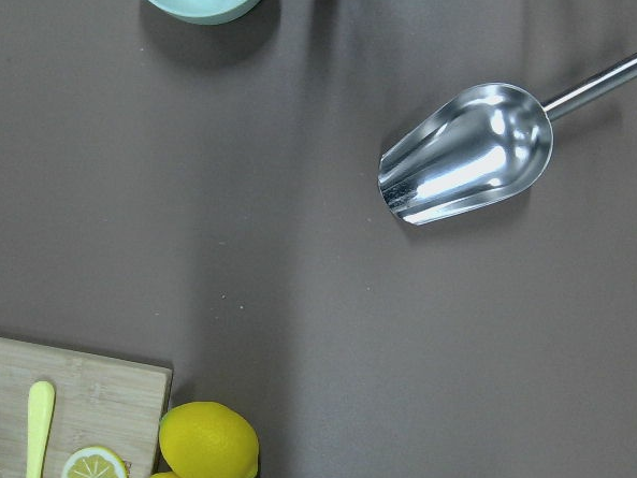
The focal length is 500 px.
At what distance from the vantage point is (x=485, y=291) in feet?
1.480

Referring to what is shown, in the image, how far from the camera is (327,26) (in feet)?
1.535

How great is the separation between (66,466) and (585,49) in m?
0.605

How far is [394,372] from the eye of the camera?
45.3 cm

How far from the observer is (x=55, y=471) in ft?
1.477

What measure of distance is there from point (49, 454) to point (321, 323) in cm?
27.3

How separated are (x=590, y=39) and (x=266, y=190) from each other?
329mm

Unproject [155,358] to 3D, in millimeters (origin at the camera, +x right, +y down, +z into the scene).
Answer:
(-152, 111, 465)

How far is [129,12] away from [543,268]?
1.503ft

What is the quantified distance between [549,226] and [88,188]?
16.98 inches

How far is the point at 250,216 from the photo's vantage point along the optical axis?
18.34 inches

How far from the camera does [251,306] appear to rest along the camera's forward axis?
18.22 inches

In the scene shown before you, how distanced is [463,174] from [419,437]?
0.240 m

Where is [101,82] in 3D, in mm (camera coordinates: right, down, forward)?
(-208, -151, 478)

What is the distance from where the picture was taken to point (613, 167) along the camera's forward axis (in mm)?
448

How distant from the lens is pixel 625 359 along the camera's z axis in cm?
44.1

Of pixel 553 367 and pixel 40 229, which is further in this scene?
pixel 40 229

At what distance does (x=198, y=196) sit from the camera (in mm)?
469

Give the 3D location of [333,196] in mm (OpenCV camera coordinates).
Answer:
(14, -40, 462)
